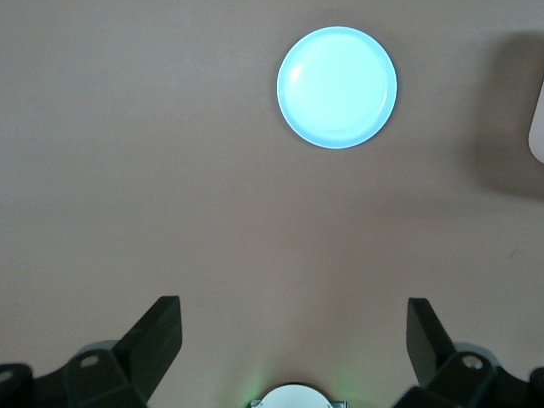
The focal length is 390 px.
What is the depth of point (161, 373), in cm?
13.2
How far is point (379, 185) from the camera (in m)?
0.644
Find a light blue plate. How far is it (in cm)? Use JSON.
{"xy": [338, 75], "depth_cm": 60.2}
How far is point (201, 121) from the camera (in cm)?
63.3
